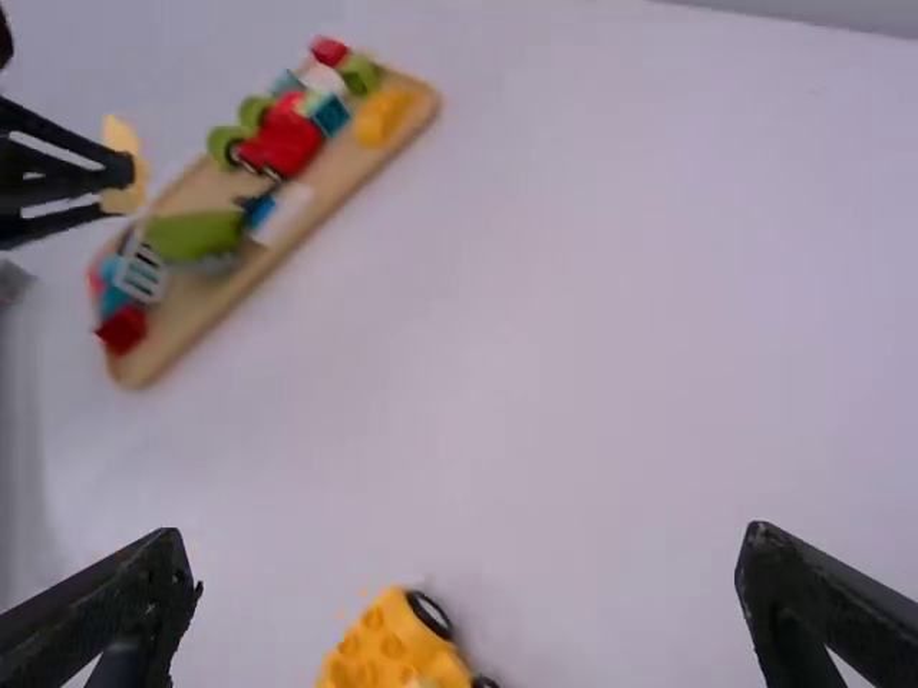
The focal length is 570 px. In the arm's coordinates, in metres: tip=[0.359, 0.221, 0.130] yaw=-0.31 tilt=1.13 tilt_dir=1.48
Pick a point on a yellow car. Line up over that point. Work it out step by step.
Yellow car: pixel (399, 645)
Where the gripper would land: (651, 668)
Offset right in the picture: about -0.098 m
Offset up in the picture: about 0.012 m
Picture right, in the arm's axes = (cos(yaw), sin(yaw)) = (cos(-0.31), sin(-0.31)) = (0.952, -0.305)
Picture up, in the arm's axes = (-sin(yaw), cos(yaw)) = (0.305, 0.952)
Move = offset right * picture right + offset up * picture up = -0.098 * (0.952, -0.305) + 0.012 * (0.305, 0.952) = (-0.090, 0.041) m
New position = tip + move = (0.359, 0.221) + (-0.090, 0.041) = (0.269, 0.262) m
Distance to move = sqrt((-0.090)^2 + 0.041^2) = 0.099 m
Lined up before the move (within 0.02 m)? 0.099 >= 0.02, so no
